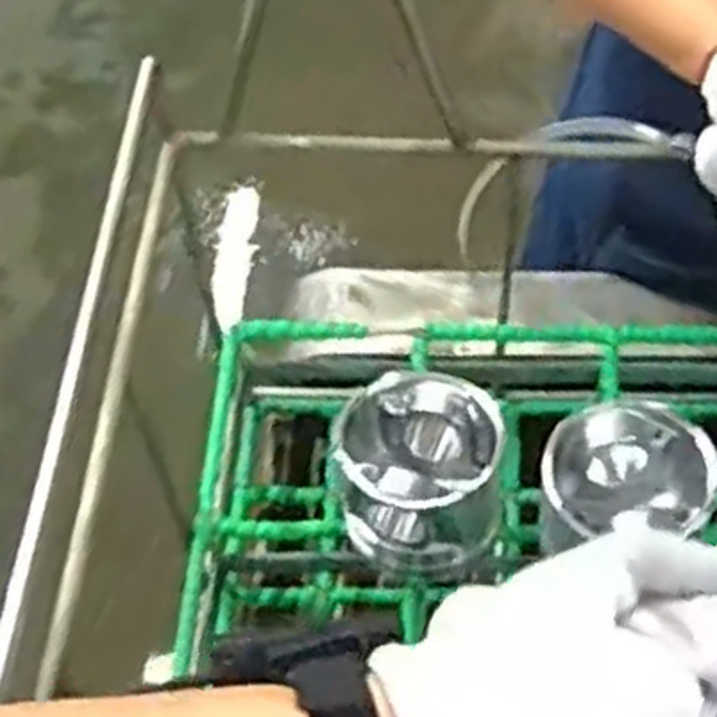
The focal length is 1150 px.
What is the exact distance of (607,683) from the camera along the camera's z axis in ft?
1.283

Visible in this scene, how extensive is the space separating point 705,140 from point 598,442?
0.179 meters

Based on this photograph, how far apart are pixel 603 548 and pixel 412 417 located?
27.3cm

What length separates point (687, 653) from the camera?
38.6cm

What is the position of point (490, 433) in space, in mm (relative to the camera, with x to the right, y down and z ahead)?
(78, 44, 673)

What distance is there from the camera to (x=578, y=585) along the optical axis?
1.327 ft

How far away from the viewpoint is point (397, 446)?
26.95 inches

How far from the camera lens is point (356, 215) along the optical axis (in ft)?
6.400

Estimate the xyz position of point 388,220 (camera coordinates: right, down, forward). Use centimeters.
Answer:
(5.2, -22.9, 192.0)

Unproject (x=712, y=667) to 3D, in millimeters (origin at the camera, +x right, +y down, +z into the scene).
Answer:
(120, 105, 384)

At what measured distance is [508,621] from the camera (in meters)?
0.405

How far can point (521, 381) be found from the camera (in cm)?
83.9

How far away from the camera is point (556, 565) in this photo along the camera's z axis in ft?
1.341

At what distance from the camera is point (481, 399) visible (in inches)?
26.39
